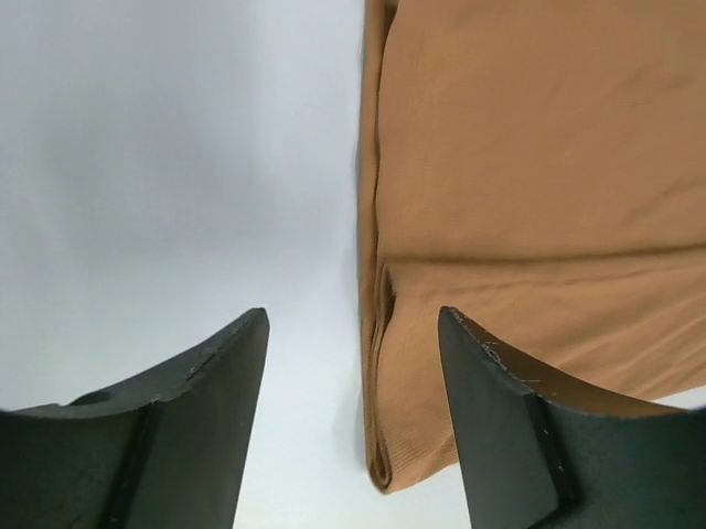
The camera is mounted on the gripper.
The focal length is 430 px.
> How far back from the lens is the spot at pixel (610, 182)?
9.0 inches.
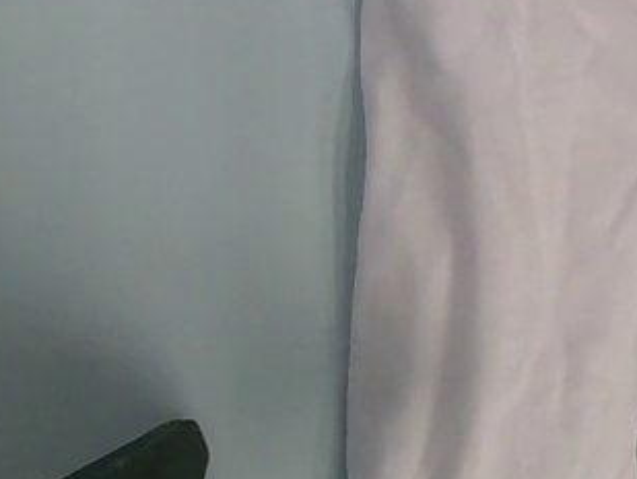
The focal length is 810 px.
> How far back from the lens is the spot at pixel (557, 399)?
7.5 inches.
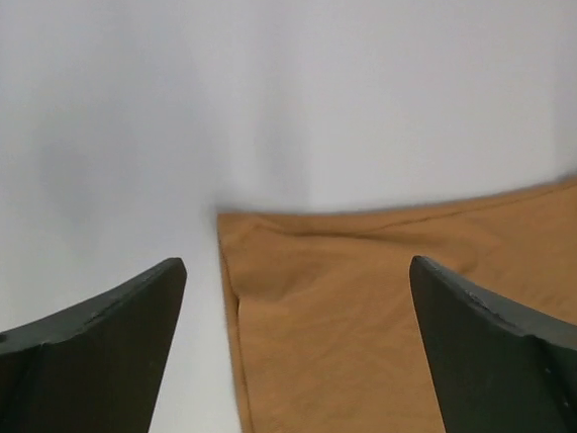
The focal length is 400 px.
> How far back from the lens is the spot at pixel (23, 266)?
8.7 inches.
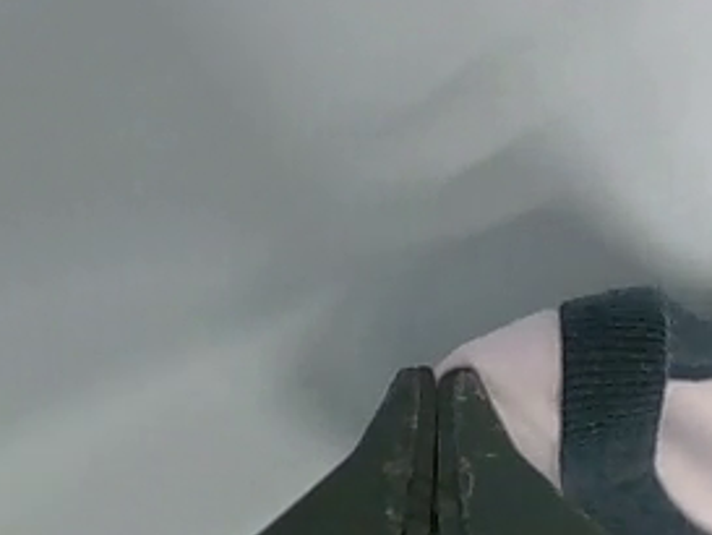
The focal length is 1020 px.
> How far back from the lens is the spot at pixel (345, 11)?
6.0 inches.
